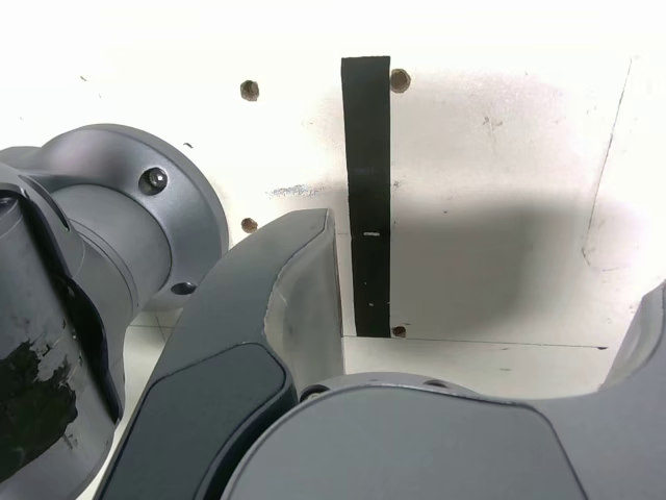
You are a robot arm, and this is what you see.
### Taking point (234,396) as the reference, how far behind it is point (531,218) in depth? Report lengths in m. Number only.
0.124

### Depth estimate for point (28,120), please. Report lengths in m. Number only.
0.195

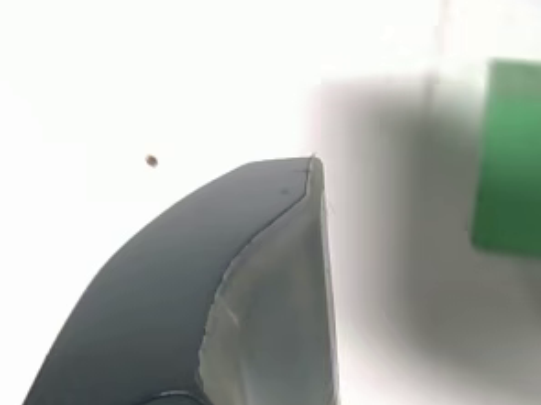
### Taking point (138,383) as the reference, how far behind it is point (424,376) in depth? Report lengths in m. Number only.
0.167

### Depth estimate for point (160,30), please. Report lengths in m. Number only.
0.224

